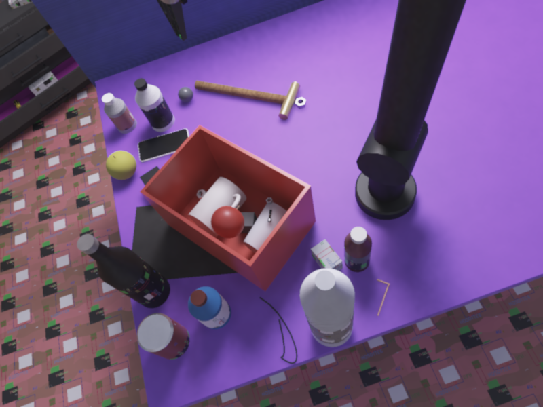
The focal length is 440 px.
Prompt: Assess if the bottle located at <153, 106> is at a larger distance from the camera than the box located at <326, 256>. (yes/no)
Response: Yes.

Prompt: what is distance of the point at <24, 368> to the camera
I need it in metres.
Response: The depth is 1.65 metres.

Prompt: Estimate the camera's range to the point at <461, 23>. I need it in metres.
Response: Maybe 1.23 metres.

